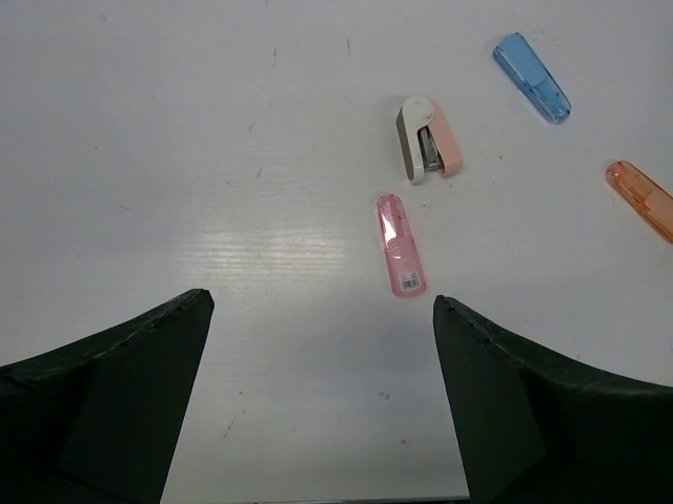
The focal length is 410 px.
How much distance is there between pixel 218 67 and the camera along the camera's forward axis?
1.153ft

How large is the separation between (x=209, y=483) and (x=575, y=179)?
1.297 ft

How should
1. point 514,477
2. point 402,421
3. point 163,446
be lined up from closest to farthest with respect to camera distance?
point 514,477 < point 163,446 < point 402,421

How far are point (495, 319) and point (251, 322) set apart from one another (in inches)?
7.92

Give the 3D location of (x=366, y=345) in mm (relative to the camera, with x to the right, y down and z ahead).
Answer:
(24, 74, 338)

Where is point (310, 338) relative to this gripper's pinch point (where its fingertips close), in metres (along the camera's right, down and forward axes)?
(-0.015, 0.051, 0.189)

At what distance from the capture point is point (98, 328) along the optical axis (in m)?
0.34

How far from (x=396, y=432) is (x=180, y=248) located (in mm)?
233

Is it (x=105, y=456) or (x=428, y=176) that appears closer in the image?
(x=105, y=456)

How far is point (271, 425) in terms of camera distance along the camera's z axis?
33.4cm

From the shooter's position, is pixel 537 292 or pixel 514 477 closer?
pixel 514 477

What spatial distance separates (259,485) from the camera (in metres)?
0.33

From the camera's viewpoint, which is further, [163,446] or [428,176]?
[428,176]

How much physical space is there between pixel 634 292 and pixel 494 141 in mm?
173

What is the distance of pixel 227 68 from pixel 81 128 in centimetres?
13.4

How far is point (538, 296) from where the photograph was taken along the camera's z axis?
342 millimetres

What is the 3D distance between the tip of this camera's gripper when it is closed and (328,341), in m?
0.20

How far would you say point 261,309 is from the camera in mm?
339

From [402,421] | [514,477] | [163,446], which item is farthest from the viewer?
[402,421]

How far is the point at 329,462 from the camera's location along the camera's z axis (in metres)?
0.33

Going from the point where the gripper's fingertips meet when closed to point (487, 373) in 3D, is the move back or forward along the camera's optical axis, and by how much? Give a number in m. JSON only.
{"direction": "back", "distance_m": 0.053}

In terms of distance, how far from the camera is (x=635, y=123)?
352mm

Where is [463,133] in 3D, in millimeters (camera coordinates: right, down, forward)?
(108, -104, 350)

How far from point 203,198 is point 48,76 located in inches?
6.78

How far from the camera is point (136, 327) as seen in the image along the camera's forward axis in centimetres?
10.4

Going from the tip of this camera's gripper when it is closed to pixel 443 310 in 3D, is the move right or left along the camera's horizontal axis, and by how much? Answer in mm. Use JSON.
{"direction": "right", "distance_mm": 41}

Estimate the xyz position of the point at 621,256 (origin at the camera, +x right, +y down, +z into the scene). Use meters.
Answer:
(0.241, 0.001, 0.345)
